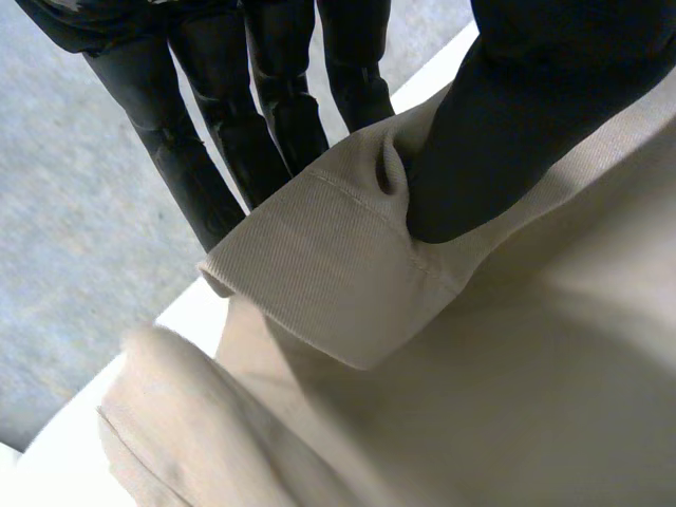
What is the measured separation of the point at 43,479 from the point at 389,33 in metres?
0.75

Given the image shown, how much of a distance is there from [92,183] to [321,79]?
0.35 meters

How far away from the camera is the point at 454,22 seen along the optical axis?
26.48 inches

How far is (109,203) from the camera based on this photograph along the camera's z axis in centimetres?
54.2

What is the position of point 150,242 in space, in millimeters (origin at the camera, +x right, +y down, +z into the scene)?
(-261, -20, 573)

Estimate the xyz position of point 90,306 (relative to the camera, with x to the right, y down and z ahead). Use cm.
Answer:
(-34.0, 6.8, 56.2)

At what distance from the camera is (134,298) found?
58.2 centimetres

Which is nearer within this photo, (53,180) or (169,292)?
(53,180)

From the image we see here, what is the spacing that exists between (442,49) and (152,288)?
58.6cm

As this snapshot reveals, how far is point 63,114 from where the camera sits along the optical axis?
1.646 feet

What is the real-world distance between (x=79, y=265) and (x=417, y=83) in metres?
0.55

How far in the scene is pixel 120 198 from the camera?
546 millimetres

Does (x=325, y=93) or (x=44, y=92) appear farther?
(x=325, y=93)

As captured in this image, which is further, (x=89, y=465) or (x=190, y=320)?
(x=190, y=320)

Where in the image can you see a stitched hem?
(318, 286)

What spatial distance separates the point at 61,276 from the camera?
1.772 feet

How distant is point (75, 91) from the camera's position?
0.50m

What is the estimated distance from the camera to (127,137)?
21.00 inches
